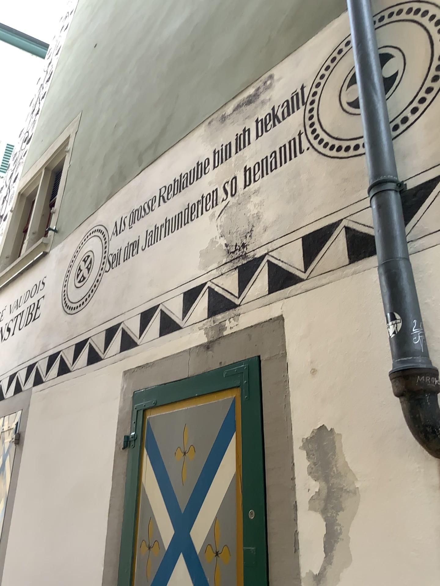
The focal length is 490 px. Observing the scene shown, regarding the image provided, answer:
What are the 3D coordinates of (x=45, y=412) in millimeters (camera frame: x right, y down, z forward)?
(-1223, 884, 3451)

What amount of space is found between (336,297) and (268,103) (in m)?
1.25

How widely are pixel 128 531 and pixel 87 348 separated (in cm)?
125

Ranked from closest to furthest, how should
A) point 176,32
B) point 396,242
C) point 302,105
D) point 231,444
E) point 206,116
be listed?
point 396,242
point 231,444
point 302,105
point 206,116
point 176,32

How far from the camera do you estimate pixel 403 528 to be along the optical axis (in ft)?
4.64

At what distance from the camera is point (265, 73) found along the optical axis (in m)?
2.66

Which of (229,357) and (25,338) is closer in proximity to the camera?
(229,357)

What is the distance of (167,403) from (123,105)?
2993 mm

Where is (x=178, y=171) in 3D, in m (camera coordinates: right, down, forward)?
(-0.25, -0.71, 3.03)

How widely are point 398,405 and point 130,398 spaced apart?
1.62 metres

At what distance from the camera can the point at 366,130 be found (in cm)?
182

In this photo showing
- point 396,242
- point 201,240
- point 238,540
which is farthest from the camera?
point 201,240

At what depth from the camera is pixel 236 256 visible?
7.79ft

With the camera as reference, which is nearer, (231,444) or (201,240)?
(231,444)

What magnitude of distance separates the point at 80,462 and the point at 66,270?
170cm

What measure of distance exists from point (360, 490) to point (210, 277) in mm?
1257

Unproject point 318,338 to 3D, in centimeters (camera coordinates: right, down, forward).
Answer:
(38, 20, 185)

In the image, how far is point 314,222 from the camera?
205 cm

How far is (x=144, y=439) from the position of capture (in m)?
2.45

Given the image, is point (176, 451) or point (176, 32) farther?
point (176, 32)

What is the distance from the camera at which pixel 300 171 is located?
2.21 m

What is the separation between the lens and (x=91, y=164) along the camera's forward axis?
14.8 ft

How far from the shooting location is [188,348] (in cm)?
246
